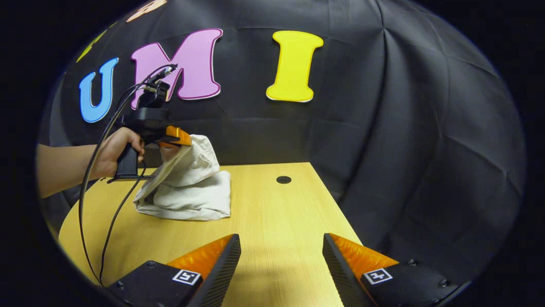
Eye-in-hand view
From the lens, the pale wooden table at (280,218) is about 38.2 cm away.
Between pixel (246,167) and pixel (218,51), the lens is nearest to pixel (218,51).
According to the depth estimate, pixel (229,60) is 43.6 cm from the camera.
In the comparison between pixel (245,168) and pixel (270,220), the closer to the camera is pixel (270,220).
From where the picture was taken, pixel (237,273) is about 22.7 cm away.
